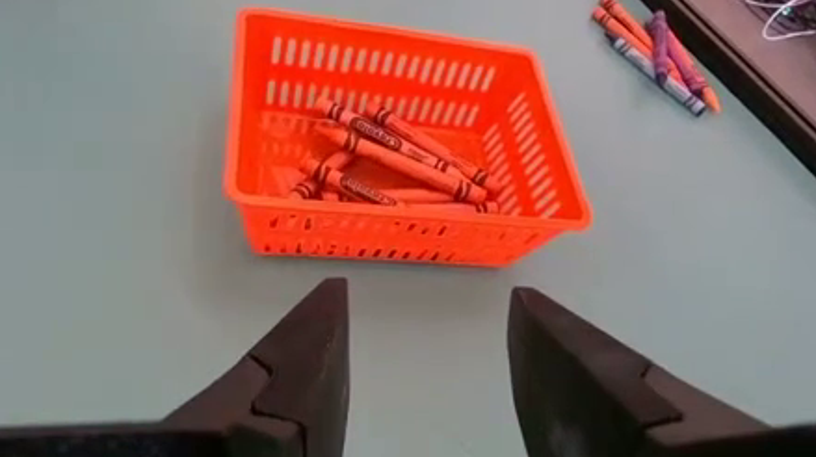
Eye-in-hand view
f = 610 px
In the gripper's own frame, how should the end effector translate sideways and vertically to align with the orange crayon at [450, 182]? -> Right: 25 millimeters, down: 36 millimeters
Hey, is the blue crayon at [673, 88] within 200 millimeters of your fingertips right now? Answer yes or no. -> No
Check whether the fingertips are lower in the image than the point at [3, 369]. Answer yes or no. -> No
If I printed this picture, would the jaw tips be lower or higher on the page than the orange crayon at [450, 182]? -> Lower
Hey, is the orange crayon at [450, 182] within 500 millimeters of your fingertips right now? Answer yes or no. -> Yes
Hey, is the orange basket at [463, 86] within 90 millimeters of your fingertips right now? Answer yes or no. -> No
